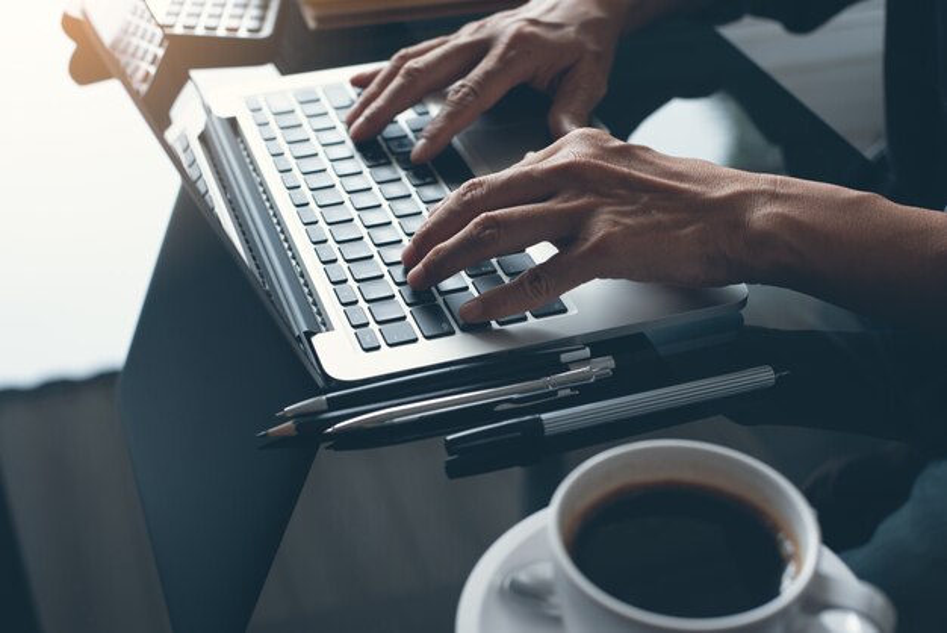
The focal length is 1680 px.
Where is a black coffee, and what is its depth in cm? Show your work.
Pixel: (681, 551)
Endpoints: (574, 538), (787, 564)
Size in the image = √((787 - 574)² + (564 - 538)²) = 215 px
Physical size ≈ 7.1 cm
Depth = focal length × physical size / size in the image = 1680 × 7.1 / 215 = 55.5 cm
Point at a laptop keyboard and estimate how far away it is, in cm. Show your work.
Pixel: (374, 217)
Endpoints: (280, 93), (462, 329)
Size in the image = √((462 - 280)² + (329 - 93)²) = 298 px
Physical size ≈ 14.5 cm
Depth = focal length × physical size / size in the image = 1680 × 14.5 / 298 = 81.7 cm
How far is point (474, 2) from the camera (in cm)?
102.3
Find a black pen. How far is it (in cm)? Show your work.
Pixel: (605, 411)
Endpoints: (445, 447), (784, 374)
Size in the image = √((784 - 445)² + (447 - 374)²) = 347 px
Physical size ≈ 14.3 cm
Depth = focal length × physical size / size in the image = 1680 × 14.3 / 347 = 69.2 cm
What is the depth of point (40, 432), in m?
0.686
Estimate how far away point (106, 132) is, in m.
0.882
